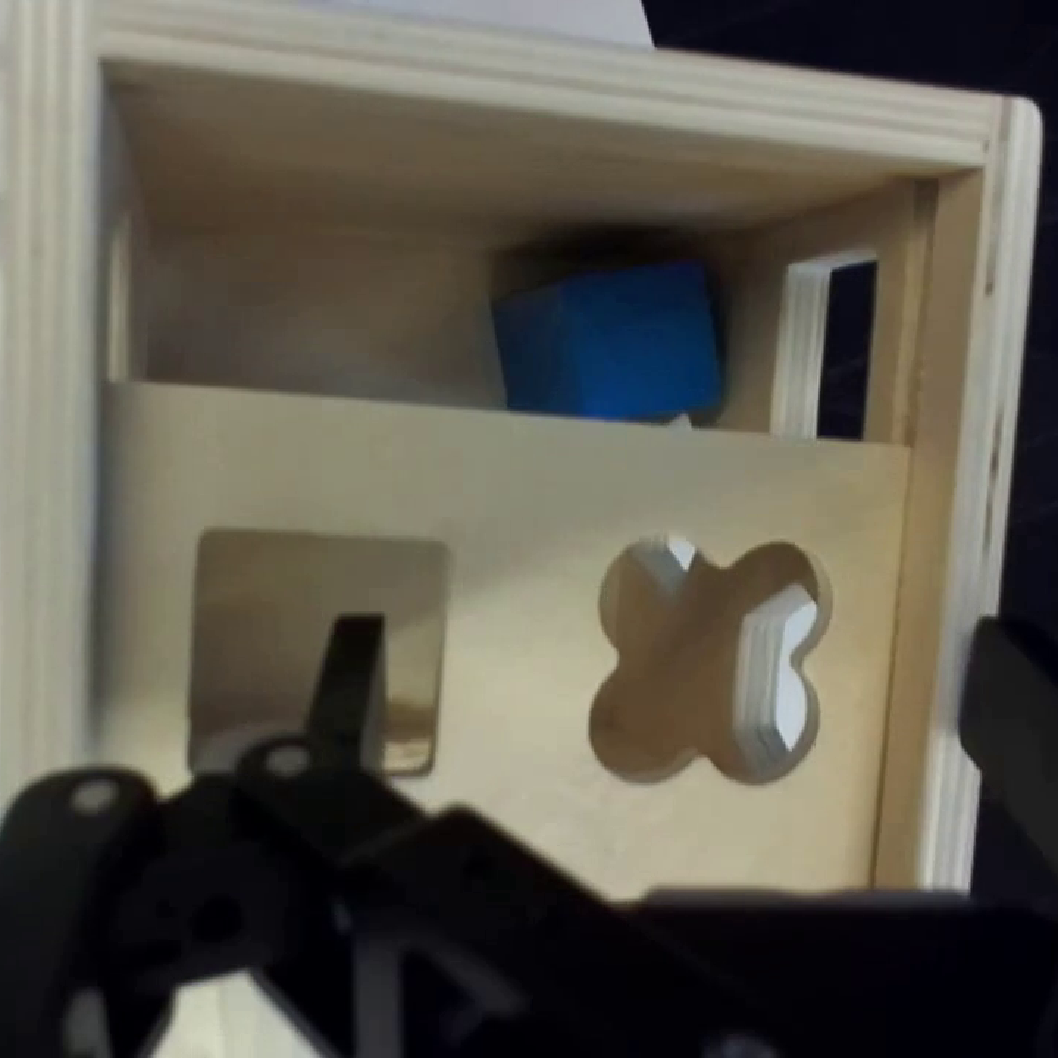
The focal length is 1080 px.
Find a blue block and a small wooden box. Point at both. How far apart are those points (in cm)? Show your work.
Blue block: pixel (603, 335), depth ≈ 21.5 cm
Small wooden box: pixel (309, 174), depth ≈ 18.0 cm
Offset in the image plane ≈ 5.7 cm
Depth offset = 21.5 - 18.0 = 3.5 cm
Straight-line distance = √(offset in the image plane² + depth offset²) = √(5.7² + 3.5²) = 6.7 cm
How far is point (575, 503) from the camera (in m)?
0.153
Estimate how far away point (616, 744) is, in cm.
17.1
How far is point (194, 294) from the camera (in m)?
0.250
